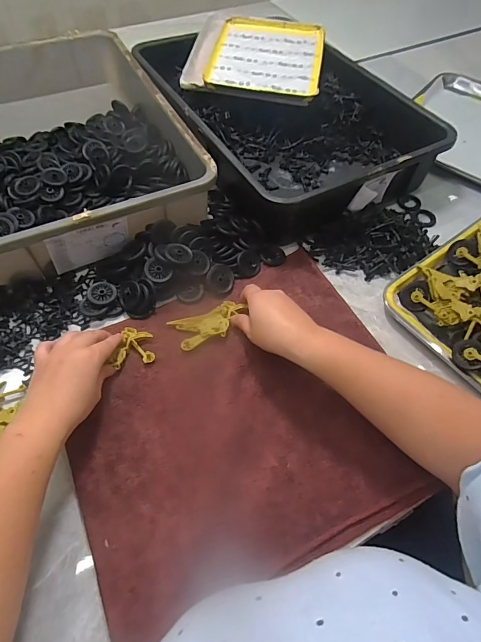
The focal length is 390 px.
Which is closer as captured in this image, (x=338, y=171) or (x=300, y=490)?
(x=300, y=490)

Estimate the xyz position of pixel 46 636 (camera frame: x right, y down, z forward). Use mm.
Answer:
(-169, 274, 336)

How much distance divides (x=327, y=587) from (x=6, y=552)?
0.808ft

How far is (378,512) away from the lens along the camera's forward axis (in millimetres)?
389

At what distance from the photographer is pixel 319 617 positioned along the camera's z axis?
0.842 feet

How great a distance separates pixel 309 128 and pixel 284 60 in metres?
0.139

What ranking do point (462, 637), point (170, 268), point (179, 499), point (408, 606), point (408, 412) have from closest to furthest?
point (462, 637) → point (408, 606) → point (408, 412) → point (179, 499) → point (170, 268)

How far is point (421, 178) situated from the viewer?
67.2cm

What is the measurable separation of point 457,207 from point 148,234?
538 mm

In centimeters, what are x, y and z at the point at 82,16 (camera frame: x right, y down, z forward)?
(-90.4, -173.8, 220.7)

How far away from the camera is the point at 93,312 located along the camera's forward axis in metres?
0.511

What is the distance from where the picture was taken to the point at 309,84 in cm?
68.6

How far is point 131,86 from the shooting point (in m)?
0.830

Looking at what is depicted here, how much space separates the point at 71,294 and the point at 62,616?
360mm

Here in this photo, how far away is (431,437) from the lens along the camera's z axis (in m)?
0.352

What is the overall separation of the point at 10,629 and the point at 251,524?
20.9 centimetres

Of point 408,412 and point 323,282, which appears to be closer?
point 408,412

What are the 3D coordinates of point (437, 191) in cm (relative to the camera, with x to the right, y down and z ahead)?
(35.0, -23.0, 68.8)

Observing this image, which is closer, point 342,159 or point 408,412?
point 408,412

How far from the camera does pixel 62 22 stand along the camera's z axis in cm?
216.9

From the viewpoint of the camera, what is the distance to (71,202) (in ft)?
2.012

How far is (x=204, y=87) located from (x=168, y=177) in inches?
7.82

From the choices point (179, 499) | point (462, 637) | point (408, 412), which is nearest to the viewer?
point (462, 637)
